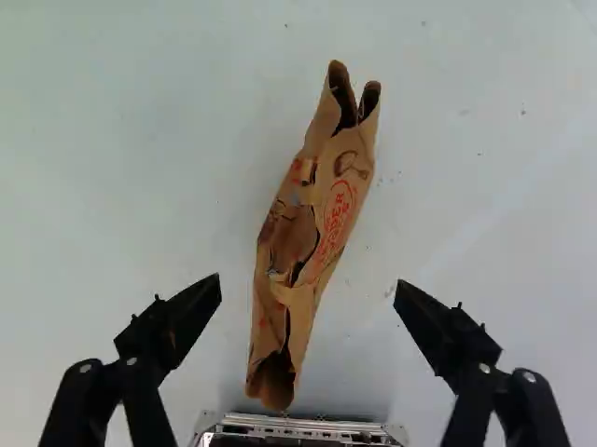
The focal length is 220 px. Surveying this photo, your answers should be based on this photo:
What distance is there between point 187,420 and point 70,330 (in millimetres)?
443

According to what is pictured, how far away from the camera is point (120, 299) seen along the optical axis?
61.7cm

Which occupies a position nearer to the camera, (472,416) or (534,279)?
(472,416)

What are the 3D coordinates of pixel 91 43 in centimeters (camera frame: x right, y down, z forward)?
(-51.5, -45.4, 50.7)

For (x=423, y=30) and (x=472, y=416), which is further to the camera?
(x=423, y=30)

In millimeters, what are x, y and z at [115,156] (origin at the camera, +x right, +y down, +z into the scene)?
(-482, -190, 552)

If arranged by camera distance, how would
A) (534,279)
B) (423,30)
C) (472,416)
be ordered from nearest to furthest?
(472,416)
(423,30)
(534,279)

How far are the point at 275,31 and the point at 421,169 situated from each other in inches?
18.50

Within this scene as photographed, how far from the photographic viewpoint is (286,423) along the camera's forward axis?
0.596 m

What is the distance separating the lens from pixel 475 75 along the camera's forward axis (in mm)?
515

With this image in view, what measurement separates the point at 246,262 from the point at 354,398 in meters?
0.515

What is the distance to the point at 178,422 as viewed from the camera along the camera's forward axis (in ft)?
2.257

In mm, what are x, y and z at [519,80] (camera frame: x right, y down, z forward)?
(505, -364, 516)

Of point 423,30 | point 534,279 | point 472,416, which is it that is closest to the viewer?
point 472,416

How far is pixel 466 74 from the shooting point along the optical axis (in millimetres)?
515

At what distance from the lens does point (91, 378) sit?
0.097 m

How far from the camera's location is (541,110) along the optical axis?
526mm

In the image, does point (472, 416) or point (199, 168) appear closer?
point (472, 416)

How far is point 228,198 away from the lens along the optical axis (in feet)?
1.861

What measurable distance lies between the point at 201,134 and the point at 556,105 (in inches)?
34.34

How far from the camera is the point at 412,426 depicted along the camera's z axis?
67.4 centimetres

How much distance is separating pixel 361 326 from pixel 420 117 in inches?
21.91

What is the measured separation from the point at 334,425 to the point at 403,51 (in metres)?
0.956
